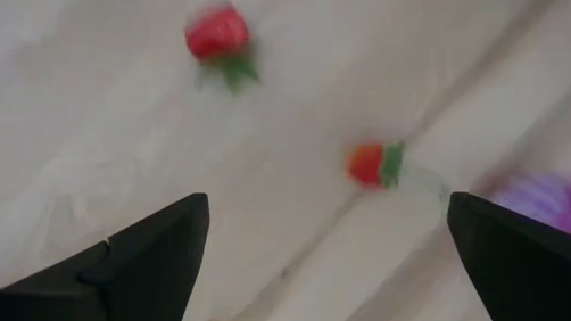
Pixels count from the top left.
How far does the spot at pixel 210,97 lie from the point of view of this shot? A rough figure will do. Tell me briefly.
Close to 205 mm.
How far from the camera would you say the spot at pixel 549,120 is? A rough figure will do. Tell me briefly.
Roughly 194 mm.
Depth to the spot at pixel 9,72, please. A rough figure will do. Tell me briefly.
About 211 mm.
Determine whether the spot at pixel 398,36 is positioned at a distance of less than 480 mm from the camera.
yep
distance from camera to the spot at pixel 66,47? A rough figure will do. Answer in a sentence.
I'd say 207 mm.
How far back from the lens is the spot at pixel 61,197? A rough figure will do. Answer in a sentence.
The spot at pixel 61,197 sits about 218 mm away.
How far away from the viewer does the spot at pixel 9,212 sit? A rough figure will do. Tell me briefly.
About 221 mm.
